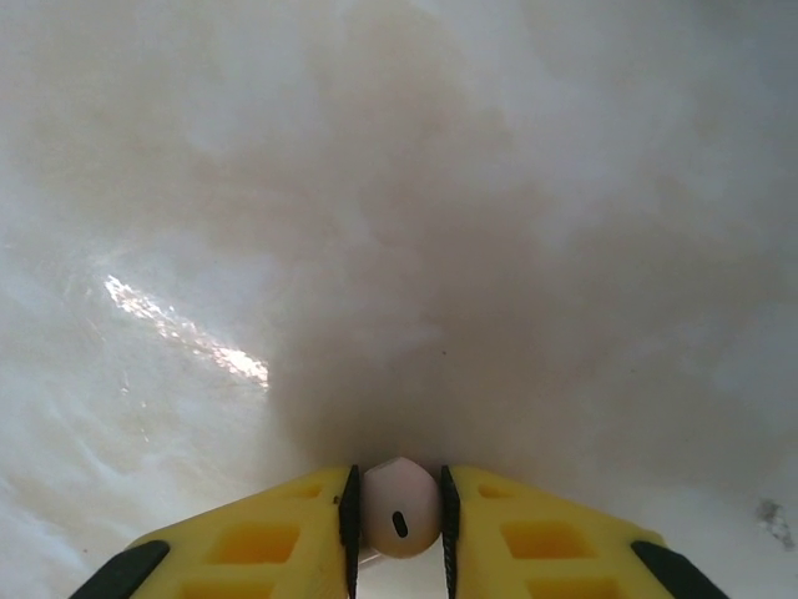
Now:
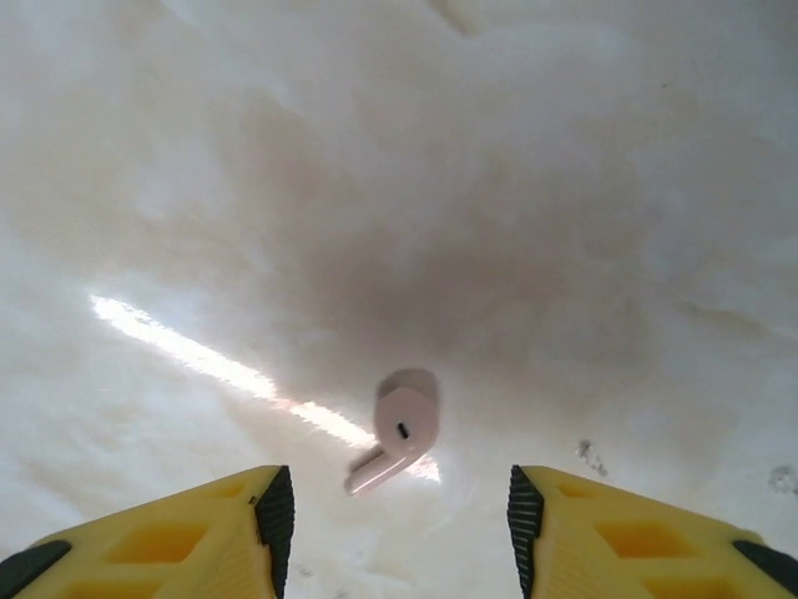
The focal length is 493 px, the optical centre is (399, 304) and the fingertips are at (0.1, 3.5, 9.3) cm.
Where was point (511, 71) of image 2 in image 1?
out of view
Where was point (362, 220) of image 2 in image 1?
[506, 174]
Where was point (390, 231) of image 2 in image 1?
[545, 193]
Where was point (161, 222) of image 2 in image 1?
[220, 161]
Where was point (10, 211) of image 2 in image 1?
[11, 132]
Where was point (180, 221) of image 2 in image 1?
[246, 160]
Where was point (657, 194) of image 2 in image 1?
out of view
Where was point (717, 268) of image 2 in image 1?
out of view
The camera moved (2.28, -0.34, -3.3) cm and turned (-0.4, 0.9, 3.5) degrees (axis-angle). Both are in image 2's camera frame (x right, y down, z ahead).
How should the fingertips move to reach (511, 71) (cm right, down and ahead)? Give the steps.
Match in image 1: out of view, so can't triangulate
Depth ≈ 10.3 cm
Right of the camera = (x − centre x) × depth / focal length = (511 − 399) × 10.3 / 493 = 2.3 cm
Down from the camera = (y − centre y) × depth / focal length = (71 − 304) × 10.3 / 493 = -4.9 cm
Offset = (right, down, depth) − fingertips = (2.3, -4.9, 10.3) − (0.1, 3.5, 9.3) = (2.2, -8.4, 1.0) cm
Is that point where the fingertips would close? no
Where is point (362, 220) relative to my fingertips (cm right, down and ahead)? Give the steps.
Match in image 1: (506, 174)
Lens distortion: small
Corrected for the turn = (506, 174) rotated by (0.4, -0.9, -3.5) degrees = (490, 165)
Parallax in x = 490 − 362 = 128 px
Pixels from centre = 490 − 399 = 91 px
Depth = (focal length × move right − pixels from centre × move ahead) / parallax = (493 × 2.28 − 91 × (-3.3)) / 128 = (1124.04 − (-300.3)) / 128 = 1424.34 / 128 = 11.1 cm
Right of the camera = (x − centre x) × depth / focal length = (362 − 399) × 11.1 / 493 = -0.8 cm
Down from the camera = (y − centre y) × depth / focal length = (220 − 304) × 11.1 / 493 = -1.9 cm
Offset = (right, down, depth) − fingertips = (-0.8, -1.9, 11.1) − (0.1, 3.5, 9.3) = (-0.9, -5.4, 1.8) cm
Is that point where the fingertips would close? no
